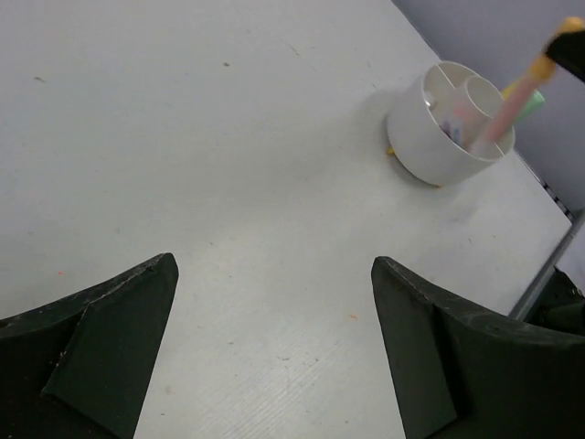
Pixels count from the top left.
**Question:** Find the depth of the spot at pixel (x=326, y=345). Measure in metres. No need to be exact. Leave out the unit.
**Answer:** 0.37

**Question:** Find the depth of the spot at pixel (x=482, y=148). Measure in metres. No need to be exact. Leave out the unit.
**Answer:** 0.45

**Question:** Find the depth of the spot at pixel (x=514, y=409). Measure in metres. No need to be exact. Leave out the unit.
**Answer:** 0.06

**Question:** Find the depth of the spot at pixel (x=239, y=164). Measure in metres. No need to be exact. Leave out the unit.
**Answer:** 0.41

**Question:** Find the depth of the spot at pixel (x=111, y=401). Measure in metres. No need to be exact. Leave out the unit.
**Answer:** 0.10

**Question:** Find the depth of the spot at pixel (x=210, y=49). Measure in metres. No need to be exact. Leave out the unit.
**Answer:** 0.45

